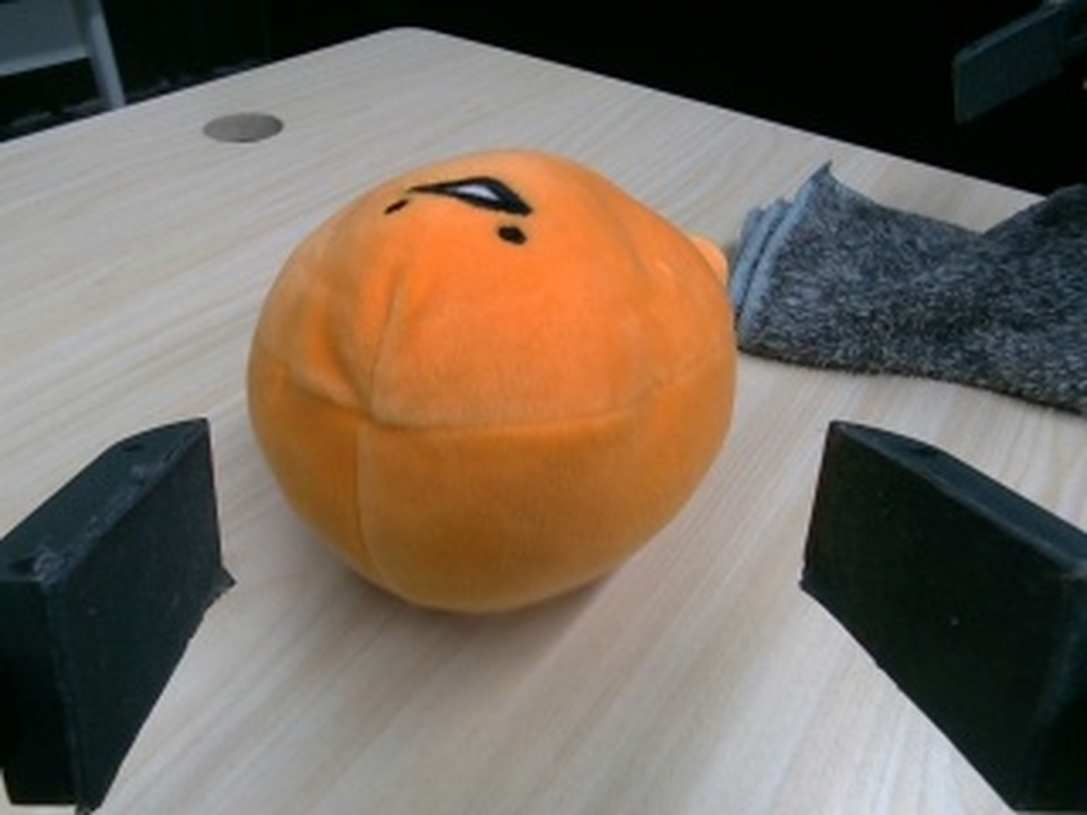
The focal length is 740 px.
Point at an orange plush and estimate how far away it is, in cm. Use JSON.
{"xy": [490, 361], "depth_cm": 13.6}
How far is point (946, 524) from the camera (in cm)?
6.3
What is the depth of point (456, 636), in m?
0.202
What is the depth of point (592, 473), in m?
0.144
